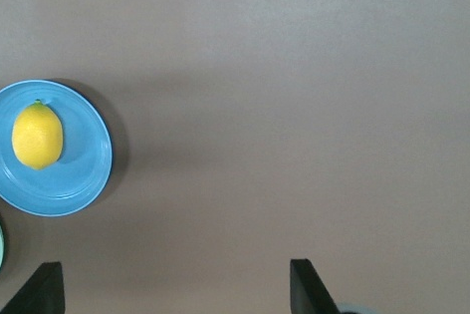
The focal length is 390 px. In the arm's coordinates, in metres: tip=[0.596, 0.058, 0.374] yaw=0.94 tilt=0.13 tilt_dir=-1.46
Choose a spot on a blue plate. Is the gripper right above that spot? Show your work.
Blue plate: pixel (56, 190)
Spot straight below the gripper: (219, 112)
Error right in the image ≈ -0.238 m
Error up in the image ≈ -0.113 m
Image right, in the arm's axes = (cos(yaw), sin(yaw)) = (cos(0.94), sin(0.94)) = (0.590, 0.808)
Image up, in the arm's axes = (-sin(yaw), cos(yaw)) = (-0.808, 0.590)
Move = error right × image right + error up × image up = -0.238 × (0.590, 0.808) + (-0.113) × (-0.808, 0.590) = (-0.049, -0.259) m
New position = tip + move = (0.596, 0.058) + (-0.049, -0.259) = (0.547, -0.201) m
Distance to move = √((-0.049)² + (-0.259)²) = 0.264 m
Lined up (within 0.02 m)? 0.264 ≥ 0.02, so no
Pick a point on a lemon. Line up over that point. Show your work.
Lemon: pixel (36, 138)
Spot straight below the gripper: (219, 112)
Error right in the image ≈ -0.230 m
Error up in the image ≈ -0.021 m
Image right, in the arm's axes = (cos(yaw), sin(yaw)) = (cos(0.94), sin(0.94)) = (0.590, 0.808)
Image up, in the arm's axes = (-sin(yaw), cos(yaw)) = (-0.808, 0.590)
Move = error right × image right + error up × image up = -0.230 × (0.590, 0.808) + (-0.021) × (-0.808, 0.590) = (-0.119, -0.198) m
New position = tip + move = (0.596, 0.058) + (-0.119, -0.198) = (0.477, -0.140) m
Distance to move = √((-0.119)² + (-0.198)²) = 0.231 m
Lined up before the move (within 0.02 m)? 0.231 ≥ 0.02, so no
